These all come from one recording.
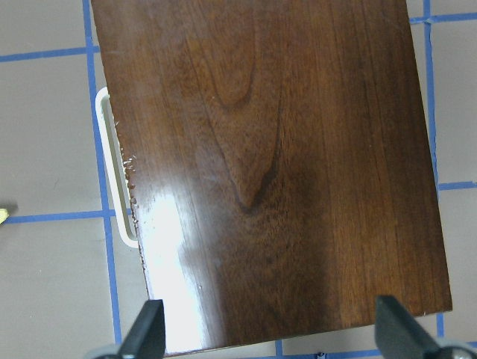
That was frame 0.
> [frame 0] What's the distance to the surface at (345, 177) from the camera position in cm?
29.3
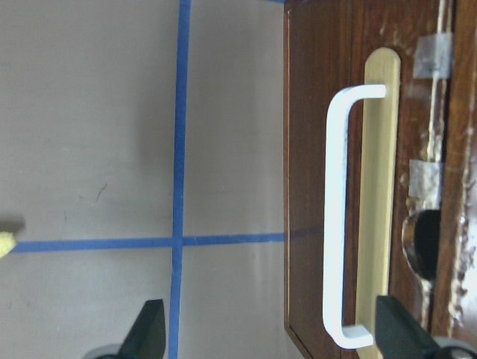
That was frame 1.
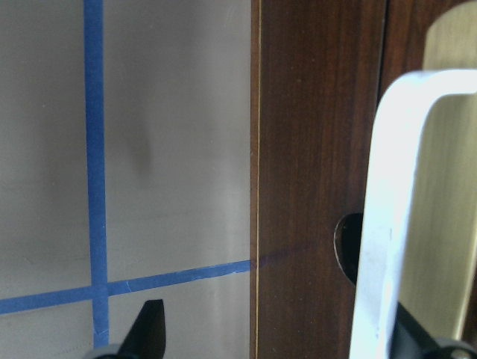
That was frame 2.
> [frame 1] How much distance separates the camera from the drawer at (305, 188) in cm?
31.8
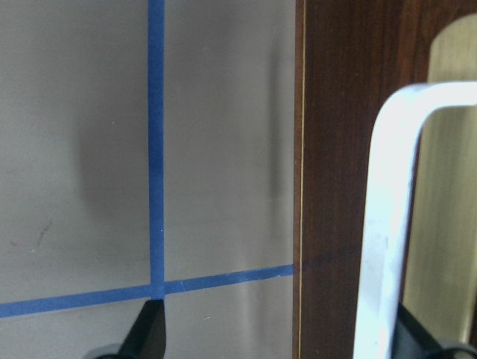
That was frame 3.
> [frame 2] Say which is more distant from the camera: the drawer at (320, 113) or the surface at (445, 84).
drawer at (320, 113)
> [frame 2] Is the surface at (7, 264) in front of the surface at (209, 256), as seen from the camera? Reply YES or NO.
YES
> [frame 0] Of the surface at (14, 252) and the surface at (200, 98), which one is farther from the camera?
surface at (14, 252)
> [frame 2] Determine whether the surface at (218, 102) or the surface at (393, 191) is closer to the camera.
surface at (393, 191)
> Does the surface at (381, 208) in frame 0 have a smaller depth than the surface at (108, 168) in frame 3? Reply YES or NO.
NO
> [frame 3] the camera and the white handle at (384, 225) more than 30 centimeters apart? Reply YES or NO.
NO
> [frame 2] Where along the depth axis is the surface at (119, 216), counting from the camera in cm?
22.4
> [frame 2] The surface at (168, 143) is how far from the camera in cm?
22.7
